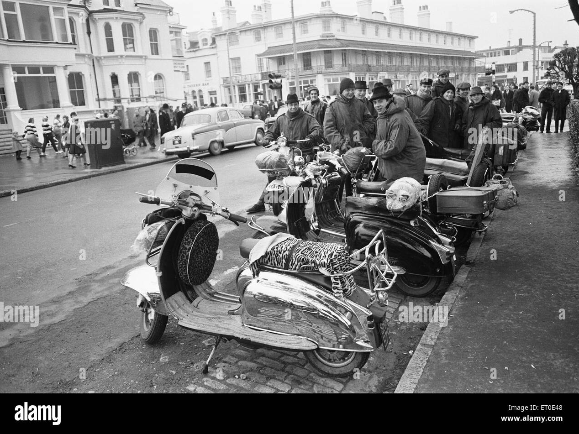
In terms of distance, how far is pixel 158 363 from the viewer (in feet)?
13.1

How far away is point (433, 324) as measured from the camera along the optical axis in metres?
4.21

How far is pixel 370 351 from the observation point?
10.9 ft

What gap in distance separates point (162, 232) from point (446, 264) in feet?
8.77

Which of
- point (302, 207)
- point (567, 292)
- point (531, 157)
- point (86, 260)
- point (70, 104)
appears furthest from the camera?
point (70, 104)

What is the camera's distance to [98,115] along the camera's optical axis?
82.7ft

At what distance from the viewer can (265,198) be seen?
6.72 metres

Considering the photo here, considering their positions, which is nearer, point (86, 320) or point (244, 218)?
point (244, 218)

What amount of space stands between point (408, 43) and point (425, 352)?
70.9 m

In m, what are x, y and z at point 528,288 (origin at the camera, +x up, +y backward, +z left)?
(-0.71, -4.76, -2.40)

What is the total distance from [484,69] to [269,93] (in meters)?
43.1

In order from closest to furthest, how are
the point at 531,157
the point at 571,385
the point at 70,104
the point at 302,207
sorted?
1. the point at 571,385
2. the point at 302,207
3. the point at 531,157
4. the point at 70,104

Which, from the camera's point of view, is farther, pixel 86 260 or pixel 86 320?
pixel 86 260

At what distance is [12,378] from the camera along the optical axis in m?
3.92

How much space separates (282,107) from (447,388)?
17246 millimetres

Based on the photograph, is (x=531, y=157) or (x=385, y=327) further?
(x=531, y=157)

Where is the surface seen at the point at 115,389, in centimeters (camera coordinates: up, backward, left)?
(-133, -365, 134)

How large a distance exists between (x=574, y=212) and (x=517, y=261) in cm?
236

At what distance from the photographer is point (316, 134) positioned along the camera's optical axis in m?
8.36

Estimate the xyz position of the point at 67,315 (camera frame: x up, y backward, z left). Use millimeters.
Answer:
(-1051, -5054, 2367)

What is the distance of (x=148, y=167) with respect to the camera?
17209 millimetres

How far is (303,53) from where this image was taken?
179ft

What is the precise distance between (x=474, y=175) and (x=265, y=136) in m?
3.74
